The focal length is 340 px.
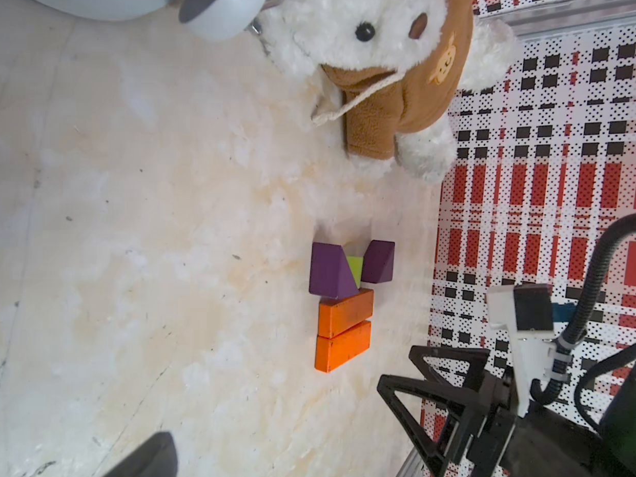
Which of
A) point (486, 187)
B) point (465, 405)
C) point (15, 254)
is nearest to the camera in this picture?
point (15, 254)

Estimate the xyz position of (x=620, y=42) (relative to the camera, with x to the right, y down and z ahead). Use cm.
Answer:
(47.4, -28.7, 52.3)

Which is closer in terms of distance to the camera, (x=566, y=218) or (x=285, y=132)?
(x=285, y=132)

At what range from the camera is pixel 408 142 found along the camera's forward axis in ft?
1.239

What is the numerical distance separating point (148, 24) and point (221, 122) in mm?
53

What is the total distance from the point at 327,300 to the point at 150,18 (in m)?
0.226

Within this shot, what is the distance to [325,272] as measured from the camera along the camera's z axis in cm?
28.8

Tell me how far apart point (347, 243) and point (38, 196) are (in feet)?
0.809

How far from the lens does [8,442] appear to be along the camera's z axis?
0.446 feet

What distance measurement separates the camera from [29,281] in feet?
0.454

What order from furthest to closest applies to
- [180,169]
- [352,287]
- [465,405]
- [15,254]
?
[352,287] → [465,405] → [180,169] → [15,254]

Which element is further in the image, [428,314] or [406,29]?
[428,314]

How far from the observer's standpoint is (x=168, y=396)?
0.626 feet

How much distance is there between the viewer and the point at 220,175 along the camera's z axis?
0.686 ft

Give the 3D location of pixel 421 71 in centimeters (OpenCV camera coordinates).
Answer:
(8.3, -12.3, 27.6)

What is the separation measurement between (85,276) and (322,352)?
8.01 inches

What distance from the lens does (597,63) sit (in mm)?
539

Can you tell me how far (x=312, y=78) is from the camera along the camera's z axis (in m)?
0.276

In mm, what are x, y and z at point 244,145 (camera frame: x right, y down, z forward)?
(-45, -54, 223)

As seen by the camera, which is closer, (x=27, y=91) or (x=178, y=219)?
(x=27, y=91)

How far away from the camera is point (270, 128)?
0.790 ft

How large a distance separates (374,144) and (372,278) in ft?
0.415

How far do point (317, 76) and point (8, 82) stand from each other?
19.7 centimetres
